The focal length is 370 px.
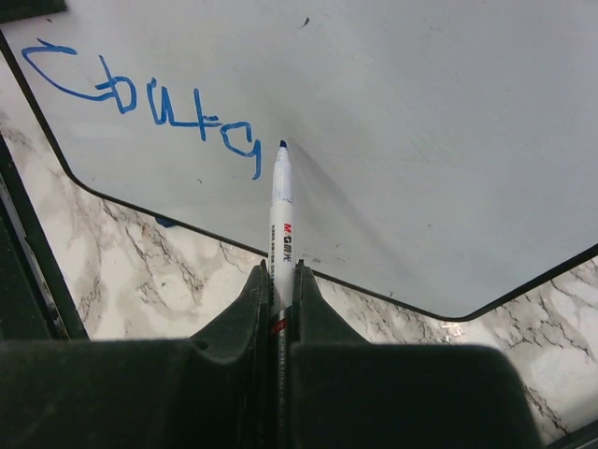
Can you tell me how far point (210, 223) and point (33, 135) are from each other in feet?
0.71

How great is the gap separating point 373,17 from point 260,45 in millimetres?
43

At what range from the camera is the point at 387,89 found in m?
0.14

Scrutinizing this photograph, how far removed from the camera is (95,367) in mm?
32

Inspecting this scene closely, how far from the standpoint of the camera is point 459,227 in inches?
7.30

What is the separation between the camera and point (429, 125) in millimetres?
144

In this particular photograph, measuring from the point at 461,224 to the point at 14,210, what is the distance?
38.5cm

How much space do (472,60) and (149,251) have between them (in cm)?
27.7

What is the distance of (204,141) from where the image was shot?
18.8 centimetres

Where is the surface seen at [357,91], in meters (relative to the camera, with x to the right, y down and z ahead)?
(0.022, -0.052, 0.141)

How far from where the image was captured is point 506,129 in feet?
0.45

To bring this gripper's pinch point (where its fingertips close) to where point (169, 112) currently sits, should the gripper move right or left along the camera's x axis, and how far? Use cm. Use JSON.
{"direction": "left", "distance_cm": 5.9}

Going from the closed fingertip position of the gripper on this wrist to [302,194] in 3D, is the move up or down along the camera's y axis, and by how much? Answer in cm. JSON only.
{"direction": "up", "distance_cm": 3.7}

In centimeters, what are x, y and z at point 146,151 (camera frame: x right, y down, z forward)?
(-8.8, -4.3, 20.8)

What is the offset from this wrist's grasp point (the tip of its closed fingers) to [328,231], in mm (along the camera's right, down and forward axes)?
(22, -17, 71)

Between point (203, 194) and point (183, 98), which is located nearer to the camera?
point (183, 98)

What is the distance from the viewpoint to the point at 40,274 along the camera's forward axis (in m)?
0.34

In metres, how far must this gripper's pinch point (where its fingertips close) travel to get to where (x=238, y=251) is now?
0.15

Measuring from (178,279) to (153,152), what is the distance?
132mm

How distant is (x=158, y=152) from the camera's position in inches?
8.08

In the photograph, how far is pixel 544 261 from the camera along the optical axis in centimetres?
18.7

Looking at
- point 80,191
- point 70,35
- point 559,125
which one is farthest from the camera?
point 80,191

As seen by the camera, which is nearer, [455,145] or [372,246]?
[455,145]

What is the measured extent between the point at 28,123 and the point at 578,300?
0.48 meters

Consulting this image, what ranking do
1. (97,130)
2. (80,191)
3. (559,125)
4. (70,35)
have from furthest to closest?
(80,191)
(97,130)
(70,35)
(559,125)

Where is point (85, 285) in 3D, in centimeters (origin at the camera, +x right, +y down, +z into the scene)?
(-19.1, 5.2, 32.1)
